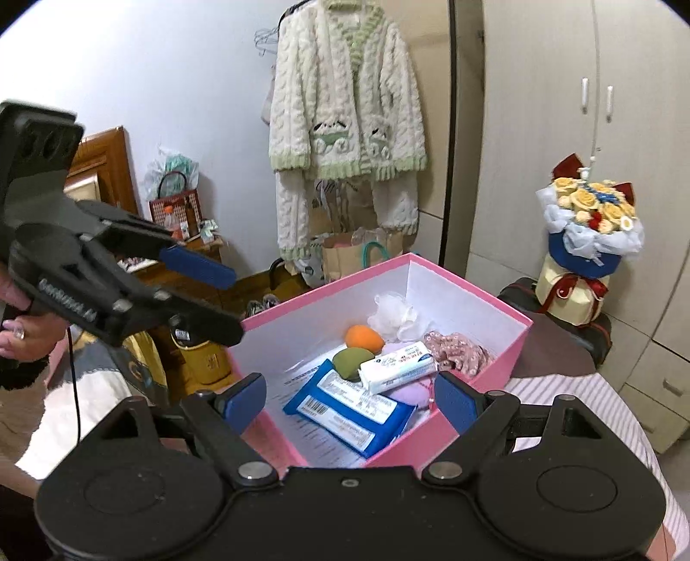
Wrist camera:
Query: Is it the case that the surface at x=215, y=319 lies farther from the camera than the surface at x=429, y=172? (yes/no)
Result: no
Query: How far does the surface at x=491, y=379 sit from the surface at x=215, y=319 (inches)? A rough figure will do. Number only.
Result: 11
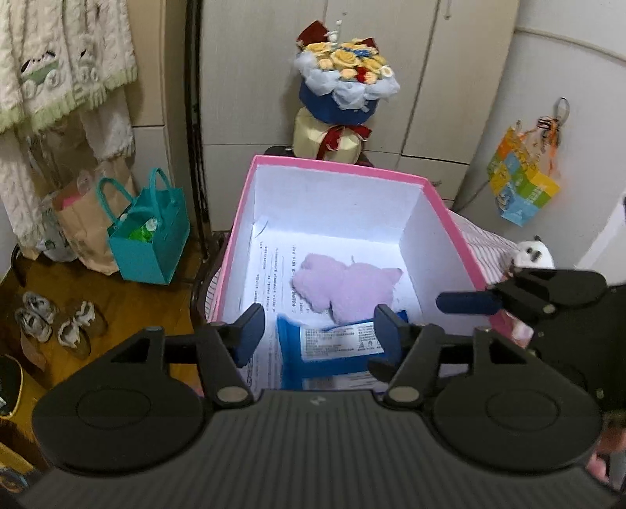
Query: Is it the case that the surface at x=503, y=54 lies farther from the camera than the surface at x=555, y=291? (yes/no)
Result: yes
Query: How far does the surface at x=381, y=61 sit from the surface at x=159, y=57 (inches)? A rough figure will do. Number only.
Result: 28
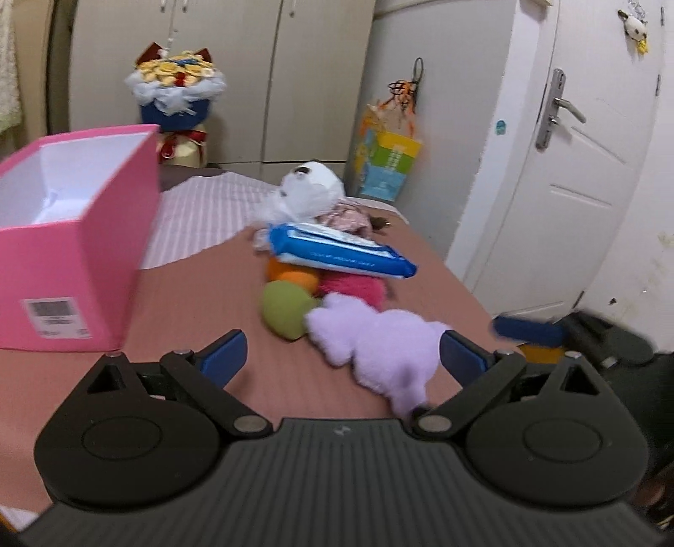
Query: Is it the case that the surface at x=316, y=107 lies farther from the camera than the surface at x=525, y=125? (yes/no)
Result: yes
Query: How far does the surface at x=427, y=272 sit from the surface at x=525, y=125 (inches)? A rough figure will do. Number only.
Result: 20
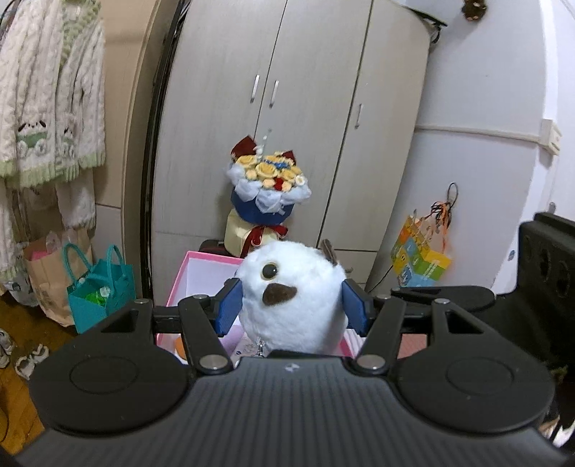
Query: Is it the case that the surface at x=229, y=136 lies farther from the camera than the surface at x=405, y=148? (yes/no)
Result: no
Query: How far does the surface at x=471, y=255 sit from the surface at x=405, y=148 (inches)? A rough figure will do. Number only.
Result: 23
